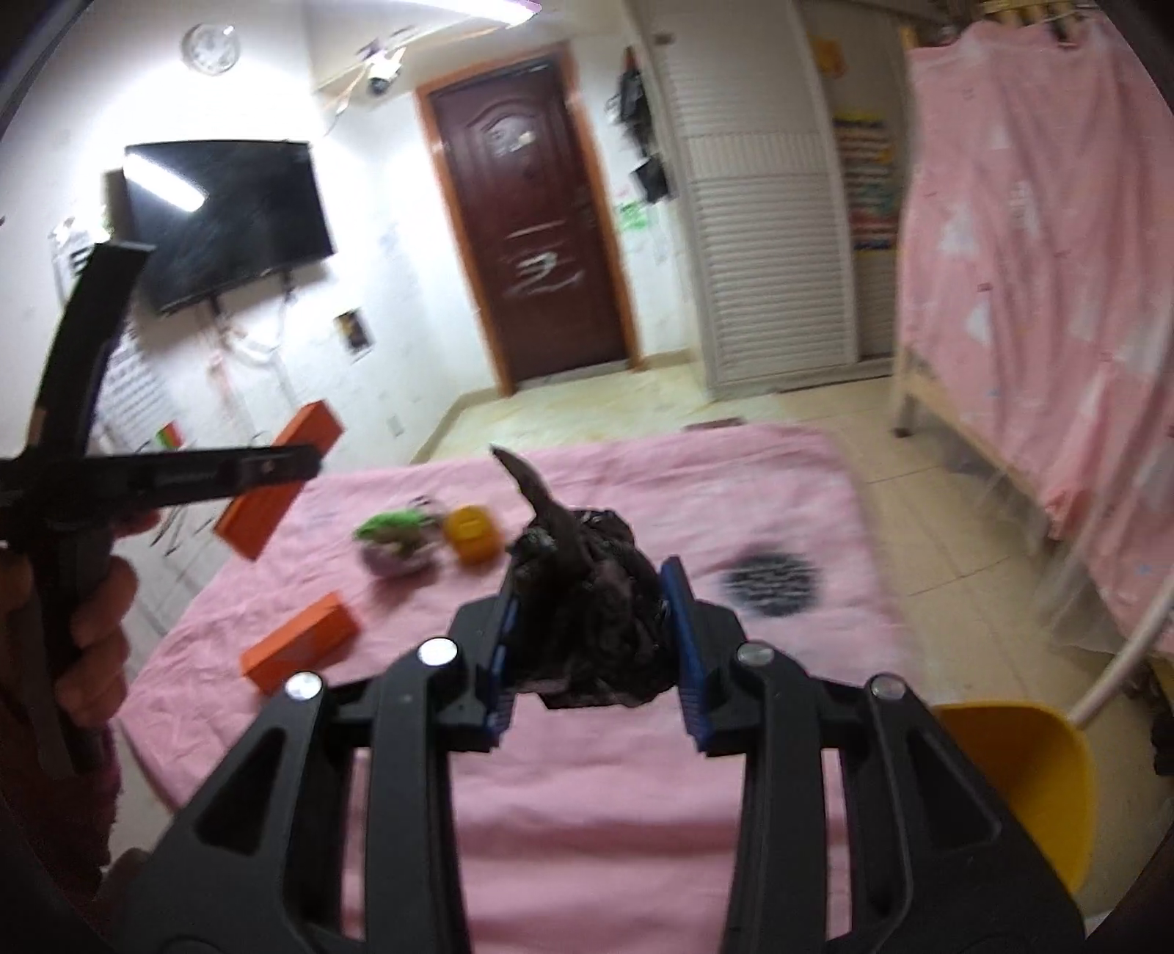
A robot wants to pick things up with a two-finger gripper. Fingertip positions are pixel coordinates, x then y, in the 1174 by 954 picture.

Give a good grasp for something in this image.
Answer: [[448, 563], [508, 526]]

